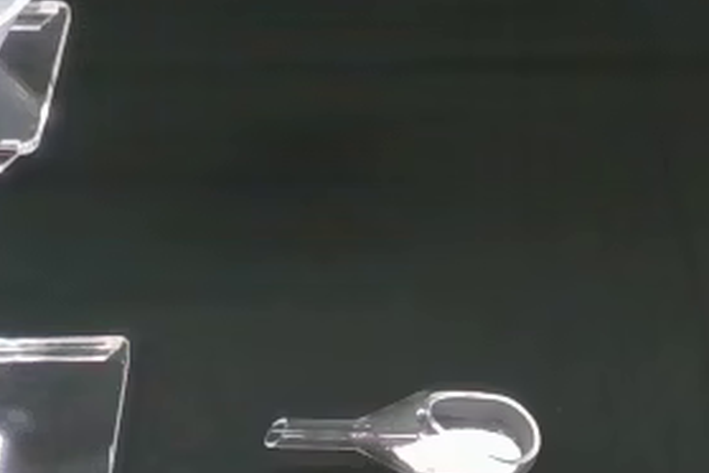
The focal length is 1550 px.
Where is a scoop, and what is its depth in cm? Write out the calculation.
Position in the image: (440, 436)
Edges: (268, 437), (540, 437)
Apparent size = 540 - 268 = 272 px
Physical size ~ 10.7 cm
Depth = focal length * physical size / apparent size = 1550 * 10.7 / 272 = 61.0 cm
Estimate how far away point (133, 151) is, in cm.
74.6
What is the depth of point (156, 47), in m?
0.81
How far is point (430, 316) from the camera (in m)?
0.67
